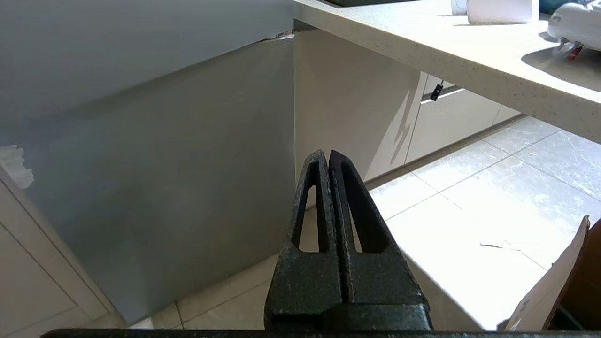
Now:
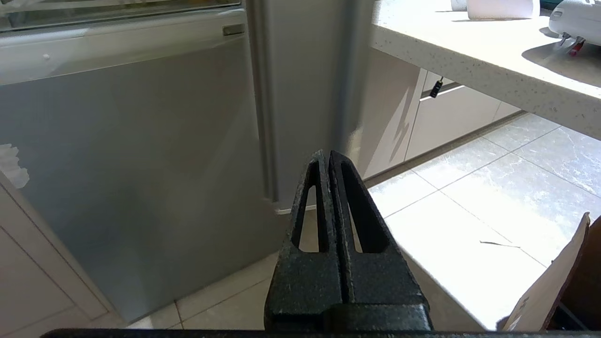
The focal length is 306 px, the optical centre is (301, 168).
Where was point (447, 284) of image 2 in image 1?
[447, 286]
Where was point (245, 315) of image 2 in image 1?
[246, 317]
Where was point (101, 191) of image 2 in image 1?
[103, 191]
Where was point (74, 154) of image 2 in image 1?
[78, 155]
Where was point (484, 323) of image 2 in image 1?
[484, 325]
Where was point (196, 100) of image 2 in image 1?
[199, 102]
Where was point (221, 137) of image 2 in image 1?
[223, 139]
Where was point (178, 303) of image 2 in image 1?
[179, 304]
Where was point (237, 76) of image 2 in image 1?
[240, 78]
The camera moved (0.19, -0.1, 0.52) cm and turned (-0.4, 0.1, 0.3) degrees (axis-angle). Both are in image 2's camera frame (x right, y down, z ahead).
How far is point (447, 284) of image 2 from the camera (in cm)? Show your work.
Match in image 1: (447, 286)
Lens distortion: small
Without the rotation = (447, 286) rotated by (0.4, -0.1, -0.3) degrees = (447, 283)
Parallax in y = 283 - 284 = -1 px, too small to triangulate
Estimated depth ≈ 112.7 cm
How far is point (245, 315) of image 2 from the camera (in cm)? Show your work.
Match in image 1: (246, 317)
Lens distortion: small
Without the rotation = (246, 317) rotated by (0.4, -0.1, -0.3) degrees = (246, 315)
Parallax in x = 246 - 245 = 1 px, too small to triangulate
Estimated depth ≈ 104.6 cm
